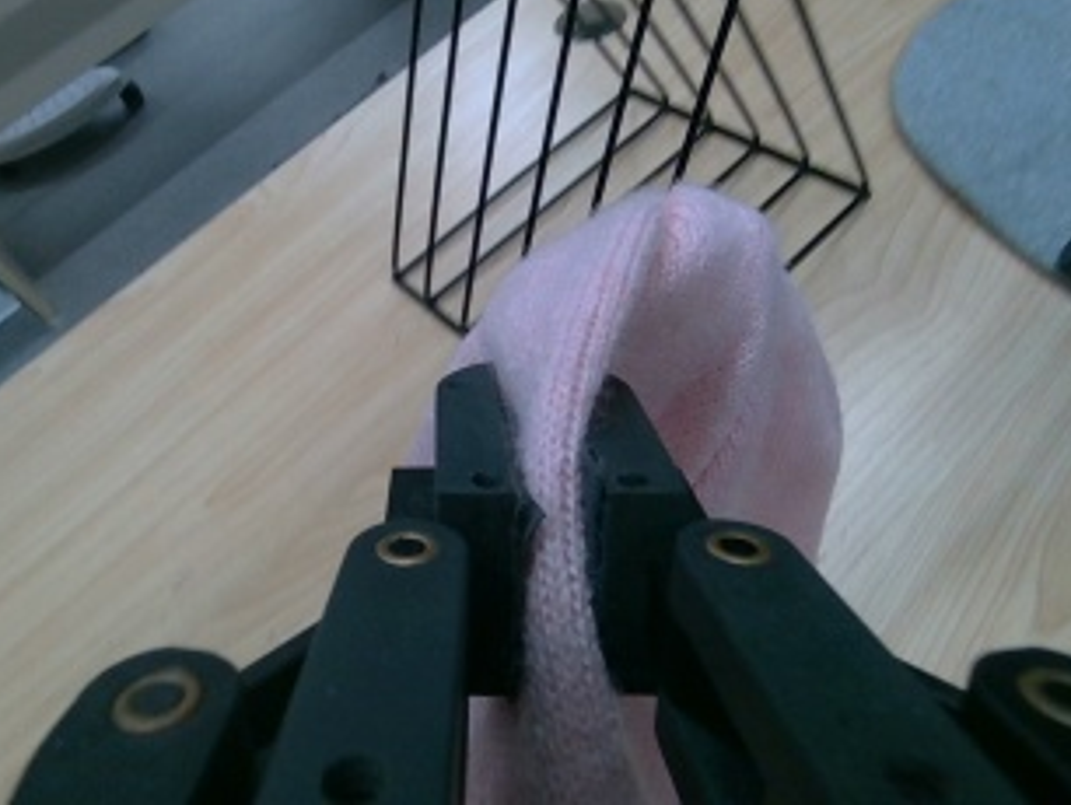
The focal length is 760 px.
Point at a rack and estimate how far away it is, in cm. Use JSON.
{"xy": [589, 71], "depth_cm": 48.3}
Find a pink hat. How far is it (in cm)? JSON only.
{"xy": [729, 358], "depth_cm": 12.9}
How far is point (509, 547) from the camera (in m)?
0.08
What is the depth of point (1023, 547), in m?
0.27
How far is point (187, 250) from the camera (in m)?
0.49
